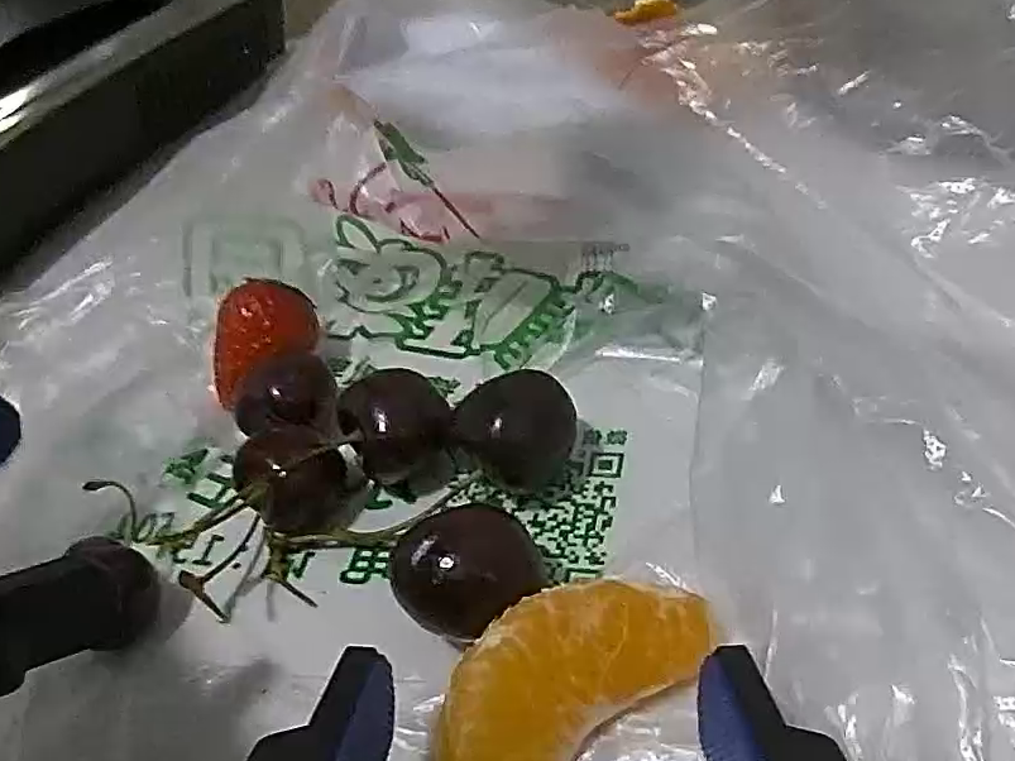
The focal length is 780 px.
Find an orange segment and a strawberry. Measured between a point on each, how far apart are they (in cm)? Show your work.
Orange segment: pixel (571, 656), depth ≈ 12.9 cm
Strawberry: pixel (263, 319), depth ≈ 21.0 cm
Gap in the image plane ≈ 11.2 cm
Depth gap = 21.0 - 12.9 = 8.1 cm
Total distance = √(gap in the image plane² + depth gap²) = √(11.2² + 8.1²) = 13.8 cm
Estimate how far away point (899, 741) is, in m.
0.117
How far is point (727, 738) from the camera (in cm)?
10.1
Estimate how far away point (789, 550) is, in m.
0.148
